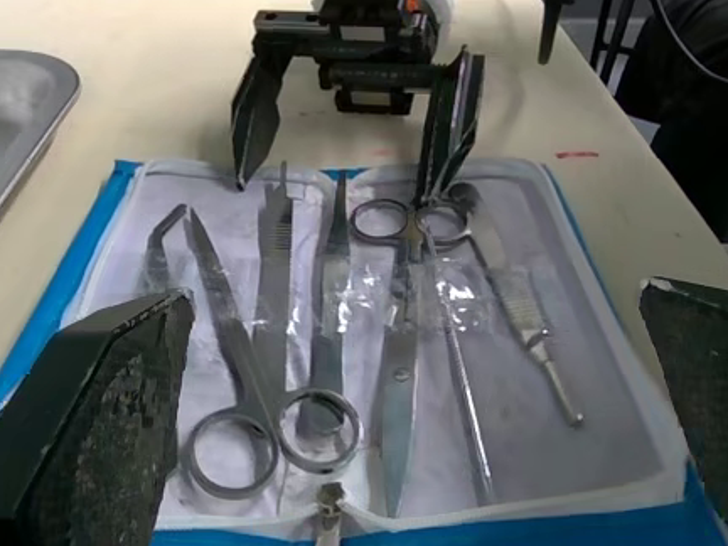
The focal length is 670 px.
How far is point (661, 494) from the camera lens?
17.5 centimetres

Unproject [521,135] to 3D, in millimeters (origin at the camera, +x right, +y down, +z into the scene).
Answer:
(75, -65, 313)

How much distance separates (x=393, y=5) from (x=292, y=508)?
0.195 meters

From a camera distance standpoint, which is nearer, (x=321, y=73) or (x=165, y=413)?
(x=165, y=413)

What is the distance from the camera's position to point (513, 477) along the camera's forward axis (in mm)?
177

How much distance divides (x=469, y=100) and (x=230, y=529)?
0.583 feet

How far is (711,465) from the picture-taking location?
0.085 m

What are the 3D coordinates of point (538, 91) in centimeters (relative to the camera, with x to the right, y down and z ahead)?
(9.2, -9.5, 34.6)

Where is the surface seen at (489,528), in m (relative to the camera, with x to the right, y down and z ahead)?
(0.031, 0.062, 0.166)

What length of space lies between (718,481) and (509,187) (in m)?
0.203

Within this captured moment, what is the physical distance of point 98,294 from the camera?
0.726 ft

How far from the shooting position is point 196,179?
0.272 metres

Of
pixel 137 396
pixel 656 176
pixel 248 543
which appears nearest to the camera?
pixel 137 396

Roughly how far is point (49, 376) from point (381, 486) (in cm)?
12.1

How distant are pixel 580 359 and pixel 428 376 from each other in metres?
0.048

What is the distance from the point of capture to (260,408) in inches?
7.46

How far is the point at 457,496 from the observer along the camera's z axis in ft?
0.569

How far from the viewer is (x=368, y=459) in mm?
181

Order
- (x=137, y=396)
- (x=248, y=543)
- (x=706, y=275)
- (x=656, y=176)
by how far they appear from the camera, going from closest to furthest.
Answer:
(x=137, y=396) < (x=248, y=543) < (x=706, y=275) < (x=656, y=176)

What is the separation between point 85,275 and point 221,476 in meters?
0.095

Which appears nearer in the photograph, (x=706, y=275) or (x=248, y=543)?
(x=248, y=543)

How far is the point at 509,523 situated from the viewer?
0.167 metres
